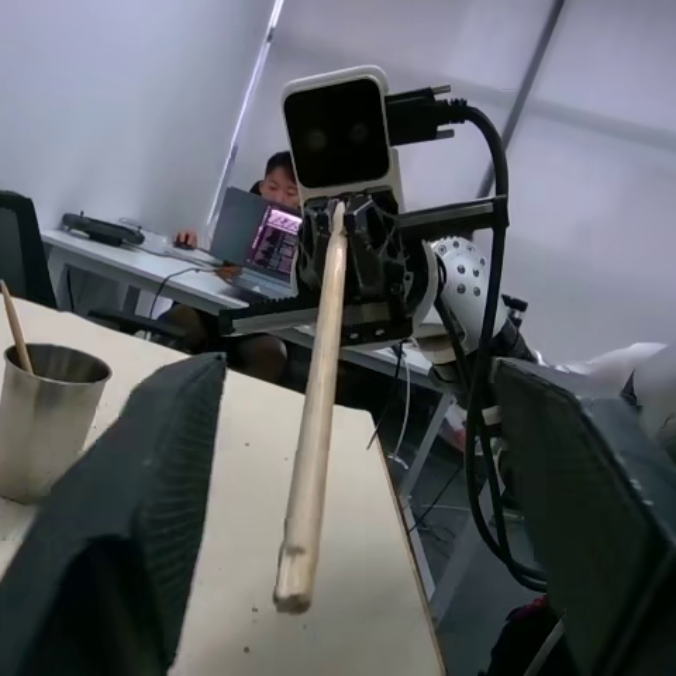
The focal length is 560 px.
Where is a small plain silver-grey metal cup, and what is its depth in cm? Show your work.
Position in the image: (41, 421)
Opposite edges: (40, 498), (59, 346)
Size in the image = sqrt((59 - 40)^2 + (498 - 346)^2) = 153 px
Actual size ≈ 9.8 cm
Distance = focal length * actual size / size in the image = 560 * 9.8 / 153 = 35.9 cm
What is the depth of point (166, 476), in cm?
6.9
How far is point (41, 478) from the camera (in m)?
0.35
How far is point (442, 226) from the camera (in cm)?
23.1
